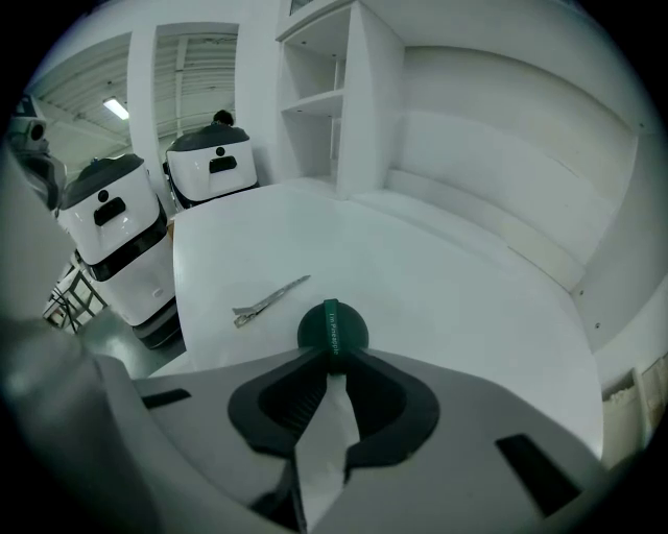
The silver hair clip at 270,301 is how far from the camera? Answer in millimeters. Digits only. -> 144
Give me the depth of the spot at pixel 377,259. Answer in millimeters. Digits only. -> 206
What is the distance between the camera and the spot at pixel 418,154? Answer in millimeters. Digits only. -> 384
Between the spot at pixel 281,186 and the spot at pixel 358,334, what's closest to the camera? -> spot at pixel 358,334
